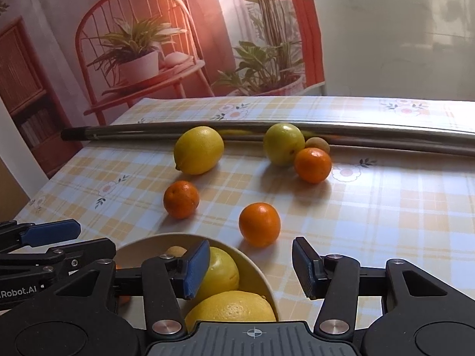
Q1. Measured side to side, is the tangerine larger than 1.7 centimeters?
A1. yep

